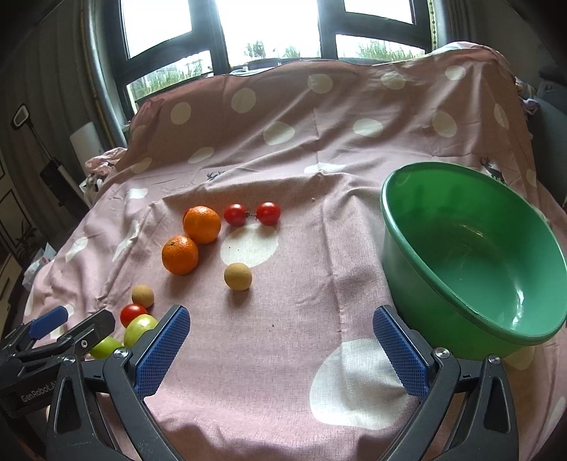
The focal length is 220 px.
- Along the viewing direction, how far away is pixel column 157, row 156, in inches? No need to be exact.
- The camera is 20 in from pixel column 157, row 156.
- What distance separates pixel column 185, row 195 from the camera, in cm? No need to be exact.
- The camera is 30 cm from pixel column 185, row 195.
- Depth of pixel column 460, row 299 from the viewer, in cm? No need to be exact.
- It's about 8 cm away.
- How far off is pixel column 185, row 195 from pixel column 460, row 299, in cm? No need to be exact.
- Somewhere around 33 cm.
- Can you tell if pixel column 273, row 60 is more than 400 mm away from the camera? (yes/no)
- yes
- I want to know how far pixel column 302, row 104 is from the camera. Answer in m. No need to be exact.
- Looks like 0.44 m.
